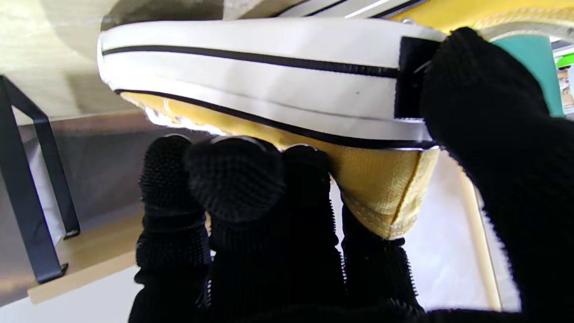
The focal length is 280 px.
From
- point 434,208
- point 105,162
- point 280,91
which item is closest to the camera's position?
point 280,91

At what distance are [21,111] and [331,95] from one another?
34.3 centimetres

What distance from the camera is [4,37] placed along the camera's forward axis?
0.15m

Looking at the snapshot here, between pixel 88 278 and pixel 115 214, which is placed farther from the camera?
pixel 115 214

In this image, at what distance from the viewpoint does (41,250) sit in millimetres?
202

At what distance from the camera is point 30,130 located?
35.0 centimetres

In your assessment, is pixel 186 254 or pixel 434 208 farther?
pixel 434 208

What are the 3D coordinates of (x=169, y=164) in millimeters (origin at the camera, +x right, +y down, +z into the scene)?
(-40, 1, 96)

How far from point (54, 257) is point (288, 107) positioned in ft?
0.72

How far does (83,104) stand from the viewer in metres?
0.33

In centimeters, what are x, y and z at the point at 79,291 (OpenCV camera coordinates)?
(-29.4, 18.5, 39.4)

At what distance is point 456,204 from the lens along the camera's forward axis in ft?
2.92

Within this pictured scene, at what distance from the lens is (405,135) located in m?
0.10

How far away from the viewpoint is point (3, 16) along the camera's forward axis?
13.1 cm

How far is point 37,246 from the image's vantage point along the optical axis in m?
0.20

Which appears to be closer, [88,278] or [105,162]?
[88,278]

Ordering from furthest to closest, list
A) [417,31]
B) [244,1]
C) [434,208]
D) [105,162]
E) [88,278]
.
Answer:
1. [434,208]
2. [105,162]
3. [88,278]
4. [244,1]
5. [417,31]

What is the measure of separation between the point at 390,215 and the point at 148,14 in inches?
6.56

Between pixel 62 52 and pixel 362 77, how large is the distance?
0.656 feet

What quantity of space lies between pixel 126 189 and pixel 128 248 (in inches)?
8.80

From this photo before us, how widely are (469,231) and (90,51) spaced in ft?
3.57

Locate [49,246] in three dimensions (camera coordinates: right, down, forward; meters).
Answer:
(-0.175, 0.063, 0.205)

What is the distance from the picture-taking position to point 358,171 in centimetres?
10.5
